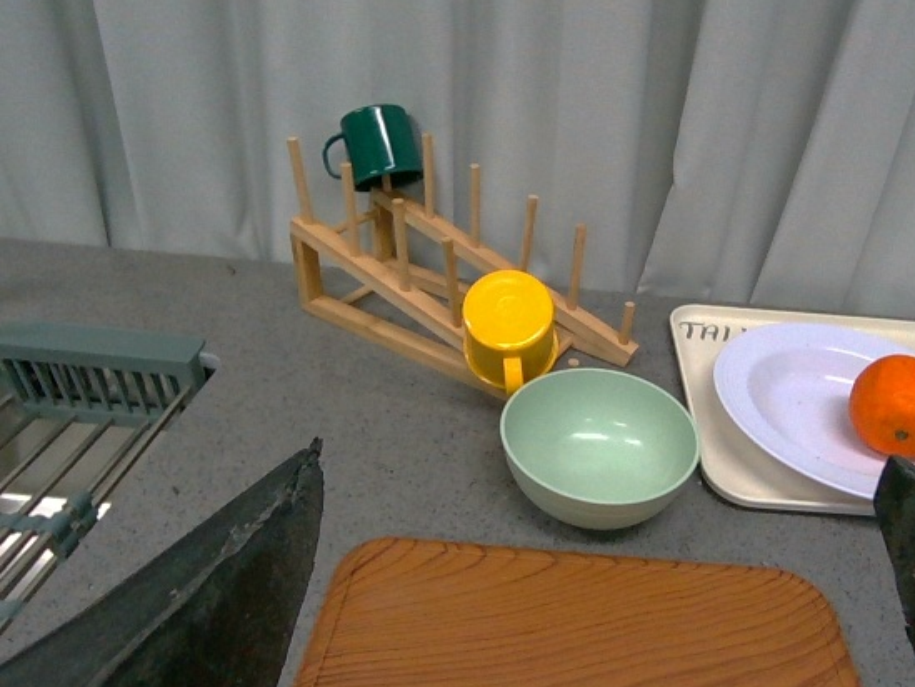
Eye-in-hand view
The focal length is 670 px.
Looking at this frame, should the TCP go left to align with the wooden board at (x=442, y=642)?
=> Yes
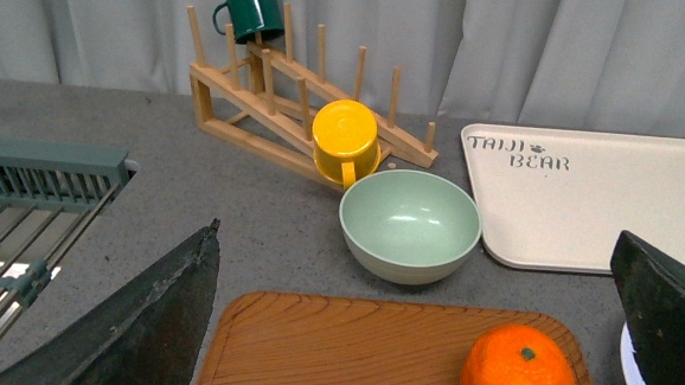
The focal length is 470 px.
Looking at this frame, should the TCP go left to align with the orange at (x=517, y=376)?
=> No
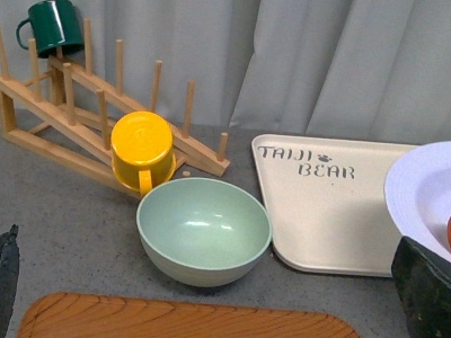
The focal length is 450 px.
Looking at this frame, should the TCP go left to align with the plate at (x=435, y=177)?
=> No
